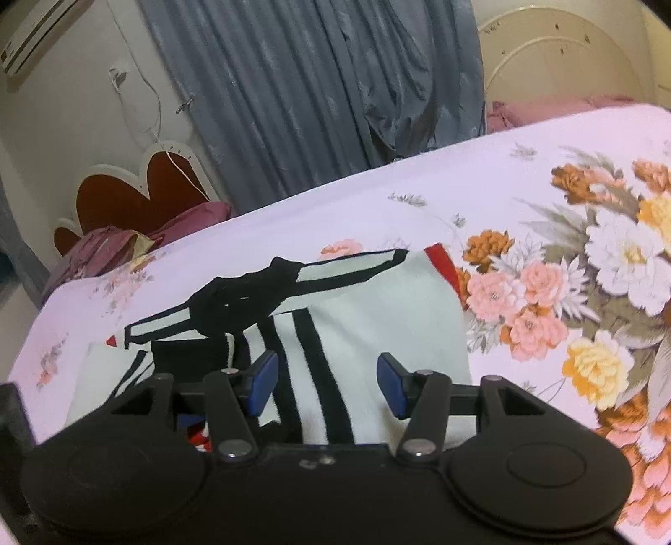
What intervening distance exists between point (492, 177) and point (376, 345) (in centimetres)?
30.6

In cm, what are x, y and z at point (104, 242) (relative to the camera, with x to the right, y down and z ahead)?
(-114.1, -22.4, 126.9)

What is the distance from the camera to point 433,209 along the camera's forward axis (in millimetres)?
373

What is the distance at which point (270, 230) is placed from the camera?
18.78 inches

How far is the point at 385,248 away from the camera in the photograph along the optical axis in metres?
0.35

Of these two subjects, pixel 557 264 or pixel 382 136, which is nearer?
pixel 557 264

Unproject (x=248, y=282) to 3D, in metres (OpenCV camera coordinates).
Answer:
(-0.101, -0.005, 0.382)

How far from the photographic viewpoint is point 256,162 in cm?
144.9

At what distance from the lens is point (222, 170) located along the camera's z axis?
145.7cm

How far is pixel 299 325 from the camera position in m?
0.29

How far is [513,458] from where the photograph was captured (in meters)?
0.05

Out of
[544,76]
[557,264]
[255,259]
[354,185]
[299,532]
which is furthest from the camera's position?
[544,76]

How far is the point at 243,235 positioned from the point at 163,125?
136.7 cm

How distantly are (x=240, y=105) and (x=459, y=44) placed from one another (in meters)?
1.07

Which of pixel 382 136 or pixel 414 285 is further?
pixel 382 136

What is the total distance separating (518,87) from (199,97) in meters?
1.65

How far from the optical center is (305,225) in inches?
17.67

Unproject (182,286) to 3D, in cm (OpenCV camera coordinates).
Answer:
(-22.6, 0.0, 44.3)

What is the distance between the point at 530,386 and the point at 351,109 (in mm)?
1440

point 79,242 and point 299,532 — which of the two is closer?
point 299,532

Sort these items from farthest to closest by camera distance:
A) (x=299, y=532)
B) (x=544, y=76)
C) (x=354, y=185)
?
(x=544, y=76)
(x=354, y=185)
(x=299, y=532)

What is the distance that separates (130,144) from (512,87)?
2.12 meters

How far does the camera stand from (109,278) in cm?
57.8
